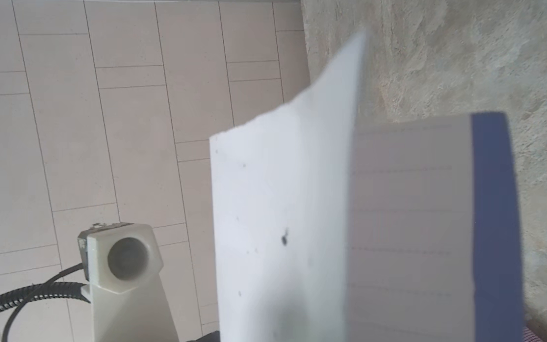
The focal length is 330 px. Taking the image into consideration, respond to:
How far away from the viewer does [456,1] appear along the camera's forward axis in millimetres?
391

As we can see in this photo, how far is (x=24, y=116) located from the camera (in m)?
0.63

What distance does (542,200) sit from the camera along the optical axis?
316 millimetres

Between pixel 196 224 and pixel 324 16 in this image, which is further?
pixel 196 224

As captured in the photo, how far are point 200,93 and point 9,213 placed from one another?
17.01 inches

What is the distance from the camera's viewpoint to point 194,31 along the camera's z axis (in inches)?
28.67

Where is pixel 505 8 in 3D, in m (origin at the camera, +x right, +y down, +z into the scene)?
(0.222, -0.143, 0.341)

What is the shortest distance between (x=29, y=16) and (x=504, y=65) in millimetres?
771

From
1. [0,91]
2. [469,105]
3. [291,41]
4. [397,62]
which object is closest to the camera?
[469,105]

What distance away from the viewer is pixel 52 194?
63.5 cm

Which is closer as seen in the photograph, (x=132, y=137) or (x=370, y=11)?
(x=370, y=11)

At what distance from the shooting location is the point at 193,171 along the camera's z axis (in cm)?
71.2

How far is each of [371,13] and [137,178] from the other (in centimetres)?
51.3

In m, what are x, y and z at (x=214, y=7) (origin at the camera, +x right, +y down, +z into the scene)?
(-0.129, -0.321, 0.742)

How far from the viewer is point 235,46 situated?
0.75m

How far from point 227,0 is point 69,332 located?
2.382ft

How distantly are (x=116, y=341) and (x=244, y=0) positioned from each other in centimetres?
72.4

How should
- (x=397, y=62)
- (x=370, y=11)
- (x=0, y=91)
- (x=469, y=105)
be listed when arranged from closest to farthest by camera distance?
1. (x=469, y=105)
2. (x=397, y=62)
3. (x=370, y=11)
4. (x=0, y=91)

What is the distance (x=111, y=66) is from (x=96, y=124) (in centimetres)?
11.3

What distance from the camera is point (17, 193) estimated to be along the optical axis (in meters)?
0.62

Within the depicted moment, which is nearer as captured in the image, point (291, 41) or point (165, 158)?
point (165, 158)

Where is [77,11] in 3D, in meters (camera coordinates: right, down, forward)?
(-0.384, -0.286, 0.666)

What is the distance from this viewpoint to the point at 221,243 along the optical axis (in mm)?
117
